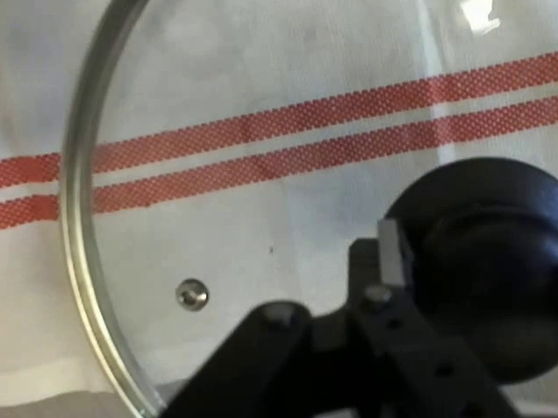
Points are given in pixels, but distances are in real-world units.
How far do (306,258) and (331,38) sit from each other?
0.081m

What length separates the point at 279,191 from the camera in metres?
0.237

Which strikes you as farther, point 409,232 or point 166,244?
point 166,244

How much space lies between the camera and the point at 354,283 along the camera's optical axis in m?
0.137

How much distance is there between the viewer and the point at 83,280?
0.223 m

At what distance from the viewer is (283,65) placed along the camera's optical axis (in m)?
0.225

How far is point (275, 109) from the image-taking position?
230 mm

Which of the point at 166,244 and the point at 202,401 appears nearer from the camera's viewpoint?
the point at 202,401

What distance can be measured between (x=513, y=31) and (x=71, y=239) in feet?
0.535

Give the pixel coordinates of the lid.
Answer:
[468, 106]

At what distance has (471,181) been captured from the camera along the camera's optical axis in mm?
160

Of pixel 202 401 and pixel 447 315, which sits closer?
pixel 202 401

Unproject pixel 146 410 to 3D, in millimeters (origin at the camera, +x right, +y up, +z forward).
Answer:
(-43, -68, 227)

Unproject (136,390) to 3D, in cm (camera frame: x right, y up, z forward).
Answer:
(-4.7, -6.1, 22.7)

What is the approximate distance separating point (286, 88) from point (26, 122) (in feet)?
0.307

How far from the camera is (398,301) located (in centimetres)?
12.1

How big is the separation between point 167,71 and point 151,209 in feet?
0.167

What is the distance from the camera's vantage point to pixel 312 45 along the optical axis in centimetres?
22.2
